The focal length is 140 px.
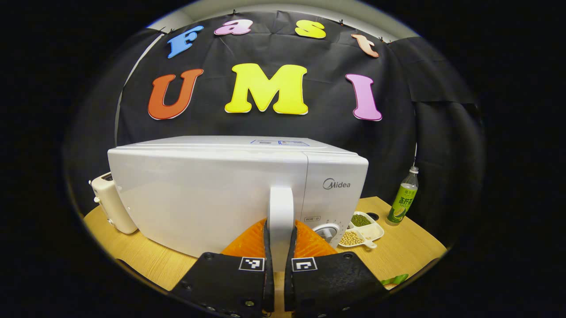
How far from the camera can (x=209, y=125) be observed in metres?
0.498

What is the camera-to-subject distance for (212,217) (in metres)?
0.127

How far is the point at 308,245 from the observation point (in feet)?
0.279

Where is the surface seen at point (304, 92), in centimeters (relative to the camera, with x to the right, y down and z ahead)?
(9.4, -31.3, 50.1)

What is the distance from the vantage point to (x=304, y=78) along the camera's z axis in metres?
0.492

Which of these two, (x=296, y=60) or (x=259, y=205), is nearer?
(x=259, y=205)

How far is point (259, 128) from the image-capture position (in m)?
0.517

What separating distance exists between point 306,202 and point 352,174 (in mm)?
57

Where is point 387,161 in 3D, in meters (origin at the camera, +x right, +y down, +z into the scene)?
(0.524, 0.001, 0.557)

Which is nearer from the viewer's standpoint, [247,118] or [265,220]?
[265,220]

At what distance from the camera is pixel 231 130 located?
1.685ft

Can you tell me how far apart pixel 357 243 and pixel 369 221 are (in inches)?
4.68

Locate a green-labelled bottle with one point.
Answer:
(403,198)

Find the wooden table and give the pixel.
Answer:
(411, 247)

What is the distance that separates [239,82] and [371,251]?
76.3 cm

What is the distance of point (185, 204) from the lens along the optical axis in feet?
0.399

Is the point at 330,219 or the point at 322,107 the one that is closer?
the point at 330,219

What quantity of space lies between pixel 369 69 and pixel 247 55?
0.616 m

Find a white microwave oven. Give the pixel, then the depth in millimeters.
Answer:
[212, 194], 122 millimeters

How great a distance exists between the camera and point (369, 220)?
32.3 cm

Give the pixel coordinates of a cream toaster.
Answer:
[110, 203]
